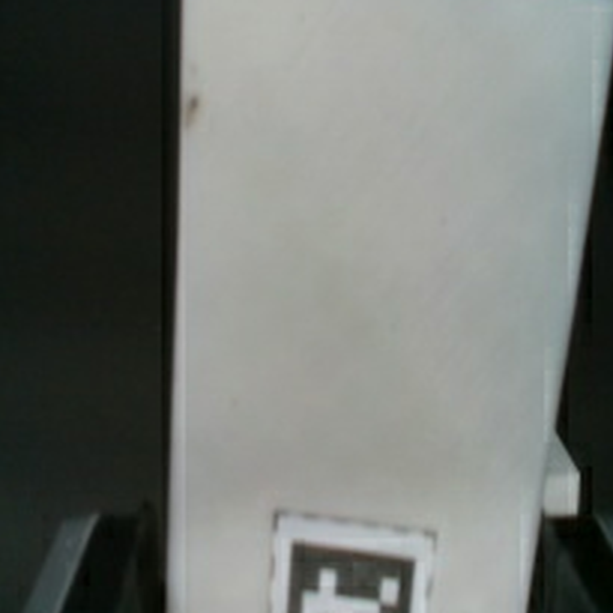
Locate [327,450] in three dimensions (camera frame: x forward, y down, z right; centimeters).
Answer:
(7.4, 1.3, 0.3)

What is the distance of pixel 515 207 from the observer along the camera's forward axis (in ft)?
0.224

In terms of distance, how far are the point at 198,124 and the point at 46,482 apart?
0.250 meters

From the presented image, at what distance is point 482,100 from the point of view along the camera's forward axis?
0.066m

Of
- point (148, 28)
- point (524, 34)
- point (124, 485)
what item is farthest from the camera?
point (124, 485)

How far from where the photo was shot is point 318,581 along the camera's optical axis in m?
0.078

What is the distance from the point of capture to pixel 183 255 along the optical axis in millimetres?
68

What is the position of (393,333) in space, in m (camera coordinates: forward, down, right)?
(0.071, 0.002, 0.013)

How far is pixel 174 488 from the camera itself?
70 millimetres

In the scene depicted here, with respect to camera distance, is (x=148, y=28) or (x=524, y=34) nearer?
(x=524, y=34)

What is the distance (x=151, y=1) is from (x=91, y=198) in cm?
6.4

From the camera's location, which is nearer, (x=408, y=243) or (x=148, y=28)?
(x=408, y=243)

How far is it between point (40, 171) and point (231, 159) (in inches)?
8.38

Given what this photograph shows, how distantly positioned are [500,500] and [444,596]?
1.3 cm

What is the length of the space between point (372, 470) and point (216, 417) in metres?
0.025

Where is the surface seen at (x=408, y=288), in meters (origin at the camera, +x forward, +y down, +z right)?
(0.070, -0.002, 0.015)

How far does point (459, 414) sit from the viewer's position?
2.91 inches

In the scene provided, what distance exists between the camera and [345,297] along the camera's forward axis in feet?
0.227

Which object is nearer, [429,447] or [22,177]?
[429,447]

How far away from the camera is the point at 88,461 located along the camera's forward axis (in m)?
0.264

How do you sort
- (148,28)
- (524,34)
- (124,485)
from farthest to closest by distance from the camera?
(124,485)
(148,28)
(524,34)

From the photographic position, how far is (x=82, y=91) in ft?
0.756

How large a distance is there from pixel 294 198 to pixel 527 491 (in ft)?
0.150
